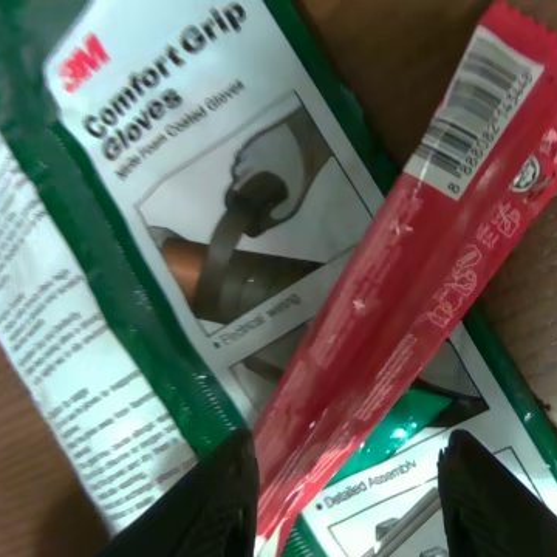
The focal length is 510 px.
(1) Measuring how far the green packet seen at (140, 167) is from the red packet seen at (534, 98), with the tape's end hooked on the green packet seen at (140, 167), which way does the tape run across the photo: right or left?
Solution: Right.
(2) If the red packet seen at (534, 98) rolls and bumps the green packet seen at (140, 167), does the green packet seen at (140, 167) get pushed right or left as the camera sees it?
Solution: Left.
